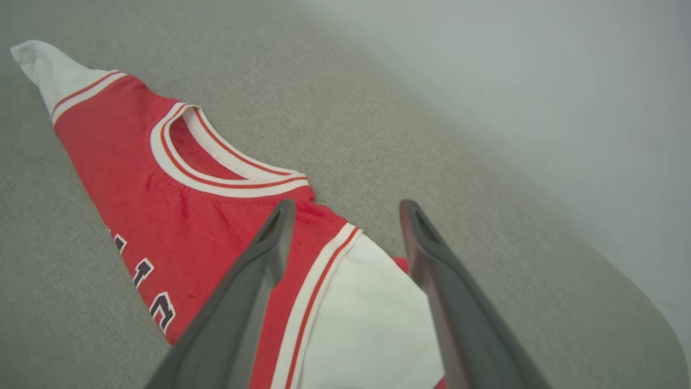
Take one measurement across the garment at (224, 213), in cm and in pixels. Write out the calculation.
Physical span ≈ 15.4 cm
Opposite edges: (143, 299), (271, 166)
Span in pixels = sqrt((271 - 143)^2 + (299 - 166)^2) = 185 px
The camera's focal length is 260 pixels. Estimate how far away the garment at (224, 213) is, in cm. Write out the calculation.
Distance from the camera = focal length * physical span / span in pixels = 260 * 15.4 / 185 = 21.6 cm
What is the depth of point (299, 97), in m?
0.328
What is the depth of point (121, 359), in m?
0.196
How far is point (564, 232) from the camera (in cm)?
33.8
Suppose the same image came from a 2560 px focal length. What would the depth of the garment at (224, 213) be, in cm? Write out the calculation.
Distance from the camera = focal length * physical span / span in pixels = 2560 * 15.4 / 185 = 213.1 cm
